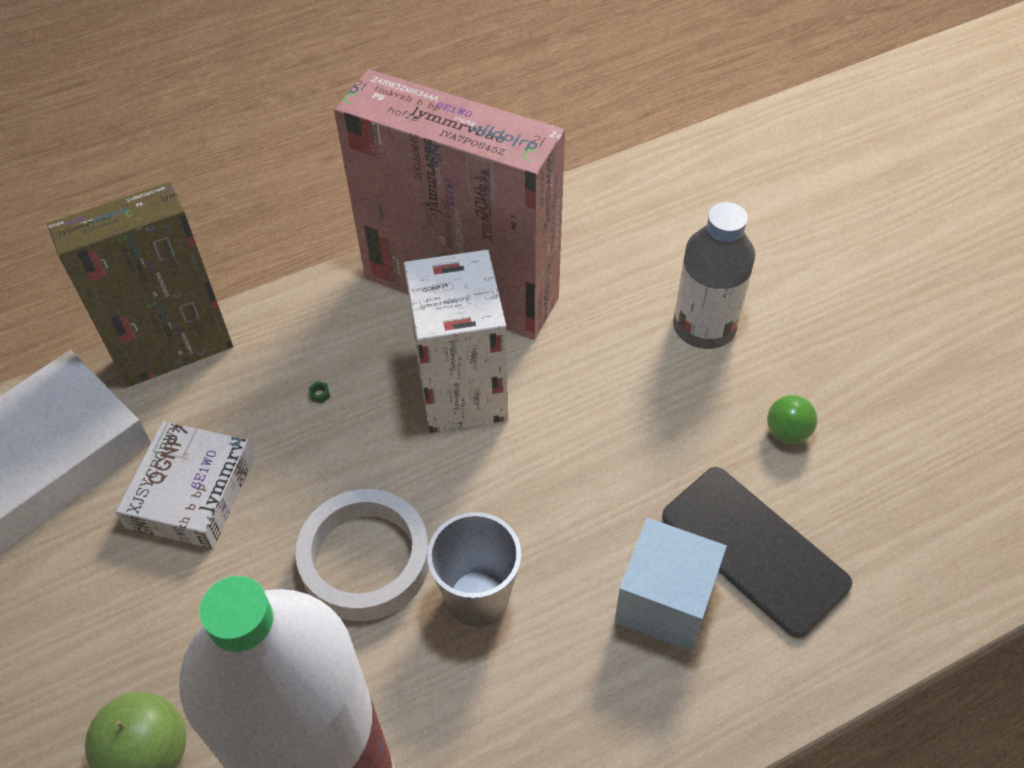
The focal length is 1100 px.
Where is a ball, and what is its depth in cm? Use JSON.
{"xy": [792, 419], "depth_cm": 87.0}
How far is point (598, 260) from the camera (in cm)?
101.6
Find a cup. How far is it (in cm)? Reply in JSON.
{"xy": [475, 566], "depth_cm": 82.7}
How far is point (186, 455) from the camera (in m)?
0.87
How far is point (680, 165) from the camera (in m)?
1.09
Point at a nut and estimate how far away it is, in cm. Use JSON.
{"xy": [322, 396], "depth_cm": 92.2}
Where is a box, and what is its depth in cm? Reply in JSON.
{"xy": [459, 340], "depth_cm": 81.4}
